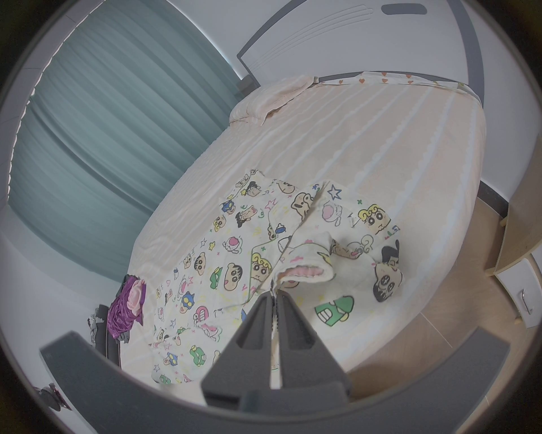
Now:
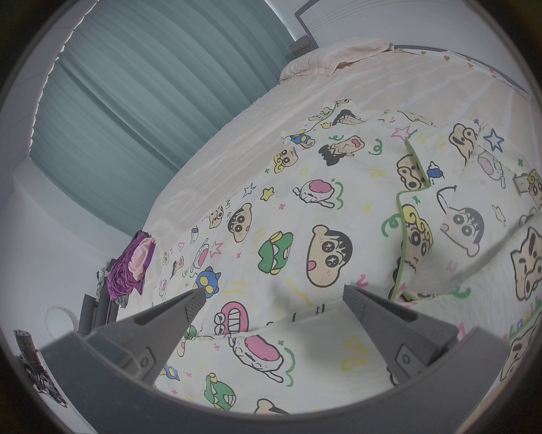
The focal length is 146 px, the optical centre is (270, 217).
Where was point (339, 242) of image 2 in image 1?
[238, 270]
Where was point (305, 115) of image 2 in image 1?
[236, 178]
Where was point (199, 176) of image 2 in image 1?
[171, 225]
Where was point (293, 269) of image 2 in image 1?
[220, 285]
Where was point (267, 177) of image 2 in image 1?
[211, 234]
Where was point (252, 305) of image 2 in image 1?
[208, 305]
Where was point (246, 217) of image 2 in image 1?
[203, 260]
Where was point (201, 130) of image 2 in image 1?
[167, 171]
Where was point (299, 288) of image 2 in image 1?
[222, 293]
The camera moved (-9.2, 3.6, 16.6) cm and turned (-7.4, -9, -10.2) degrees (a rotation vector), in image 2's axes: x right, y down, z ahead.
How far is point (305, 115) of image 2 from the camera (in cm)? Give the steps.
Same point in image 1: (236, 178)
Lens distortion: too large to triangulate
Depth ≈ 28.6 cm
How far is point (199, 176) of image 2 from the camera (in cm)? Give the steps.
Same point in image 1: (171, 225)
Lens distortion: too large to triangulate
Depth ≈ 51.2 cm
